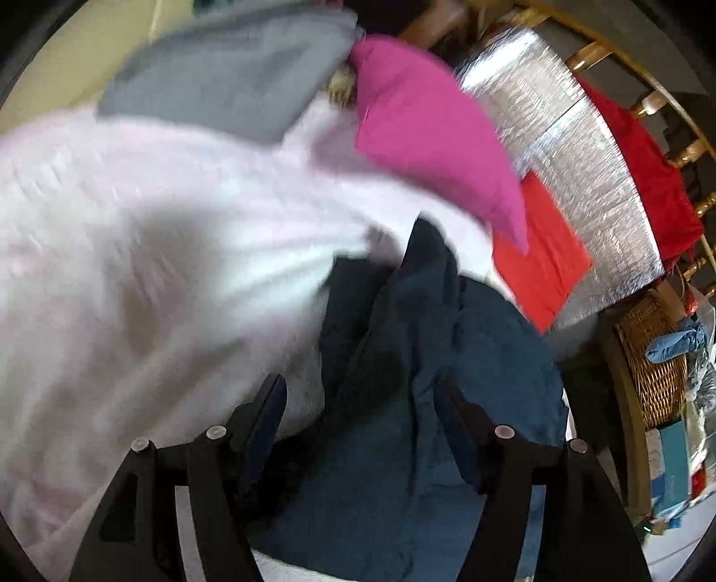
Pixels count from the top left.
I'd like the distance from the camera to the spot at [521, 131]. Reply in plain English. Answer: It's about 23 inches away.
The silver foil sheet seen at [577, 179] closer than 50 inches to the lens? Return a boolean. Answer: True
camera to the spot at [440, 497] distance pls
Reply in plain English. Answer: Around 5 inches.
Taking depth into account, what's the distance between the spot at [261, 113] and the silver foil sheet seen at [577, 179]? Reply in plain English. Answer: Somewhere around 35 inches.
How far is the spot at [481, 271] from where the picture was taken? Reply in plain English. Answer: Looks like 18 inches.
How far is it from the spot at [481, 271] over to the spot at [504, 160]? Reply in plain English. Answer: 8 inches
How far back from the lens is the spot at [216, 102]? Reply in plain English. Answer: 9 inches.
